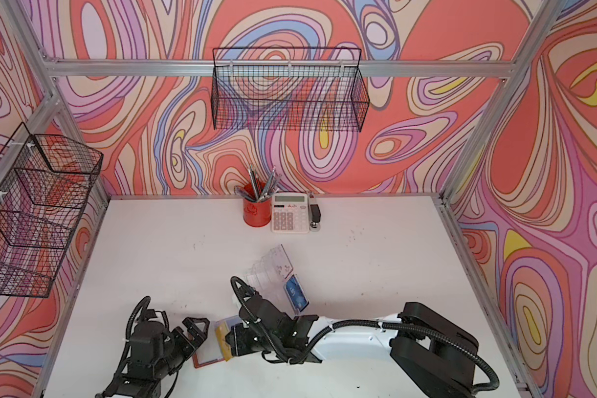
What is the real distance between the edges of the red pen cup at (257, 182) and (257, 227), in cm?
14.4
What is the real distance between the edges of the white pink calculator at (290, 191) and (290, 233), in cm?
16.6
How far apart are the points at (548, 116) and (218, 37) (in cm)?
81.3
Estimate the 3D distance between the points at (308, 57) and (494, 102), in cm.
54.3
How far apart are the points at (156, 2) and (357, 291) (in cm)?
88.5
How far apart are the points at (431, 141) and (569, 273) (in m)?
0.536
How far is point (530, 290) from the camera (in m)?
0.892
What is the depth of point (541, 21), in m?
0.840
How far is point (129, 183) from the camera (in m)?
1.238
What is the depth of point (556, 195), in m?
0.813
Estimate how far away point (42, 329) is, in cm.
92.1
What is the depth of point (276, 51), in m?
0.929
